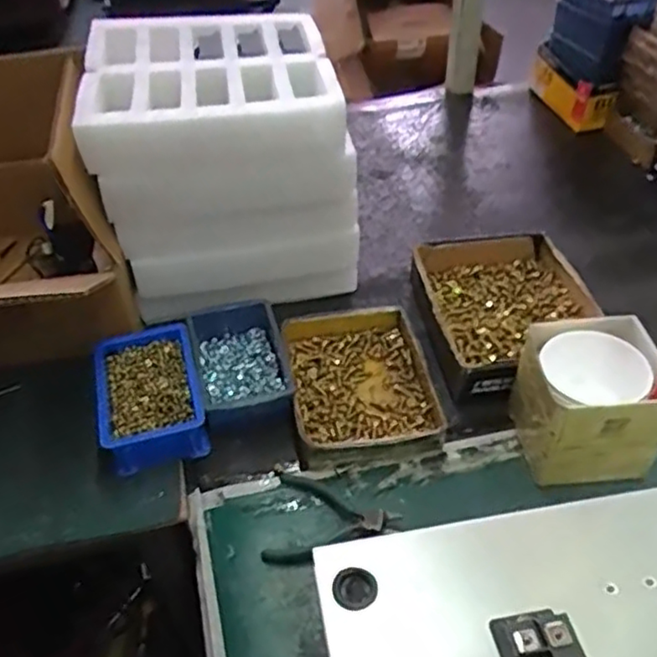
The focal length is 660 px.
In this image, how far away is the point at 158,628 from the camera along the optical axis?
960 millimetres

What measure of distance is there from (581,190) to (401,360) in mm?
499

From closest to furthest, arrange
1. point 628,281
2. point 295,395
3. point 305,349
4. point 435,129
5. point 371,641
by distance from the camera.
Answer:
point 371,641 < point 295,395 < point 305,349 < point 628,281 < point 435,129

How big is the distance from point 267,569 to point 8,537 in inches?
9.27

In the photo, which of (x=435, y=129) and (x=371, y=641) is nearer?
(x=371, y=641)

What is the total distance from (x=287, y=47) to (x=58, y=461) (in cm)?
52.6

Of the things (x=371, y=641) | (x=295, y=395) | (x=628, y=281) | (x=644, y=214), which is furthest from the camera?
(x=644, y=214)

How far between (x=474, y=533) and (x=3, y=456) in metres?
0.471

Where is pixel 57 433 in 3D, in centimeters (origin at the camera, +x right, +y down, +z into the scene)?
(-28.1, 10.9, 67.1)

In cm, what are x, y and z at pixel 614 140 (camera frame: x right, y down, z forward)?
(46.4, -30.5, 109.5)

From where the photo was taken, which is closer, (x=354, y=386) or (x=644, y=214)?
(x=354, y=386)

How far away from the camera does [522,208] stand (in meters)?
0.981

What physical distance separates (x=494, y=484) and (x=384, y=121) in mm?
747

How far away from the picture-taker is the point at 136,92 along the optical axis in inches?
28.25

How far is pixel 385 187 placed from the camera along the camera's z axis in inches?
40.18

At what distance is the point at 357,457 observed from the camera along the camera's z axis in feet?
2.056

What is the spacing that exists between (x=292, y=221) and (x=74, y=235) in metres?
0.279

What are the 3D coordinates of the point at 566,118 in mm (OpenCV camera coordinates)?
(411, -362, 1164)

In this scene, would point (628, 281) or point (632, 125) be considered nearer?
point (628, 281)

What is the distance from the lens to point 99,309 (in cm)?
72.6

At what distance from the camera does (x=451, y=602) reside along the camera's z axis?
0.417m

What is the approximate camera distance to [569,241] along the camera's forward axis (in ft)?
2.993

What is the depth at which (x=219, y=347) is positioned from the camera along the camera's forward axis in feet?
2.408
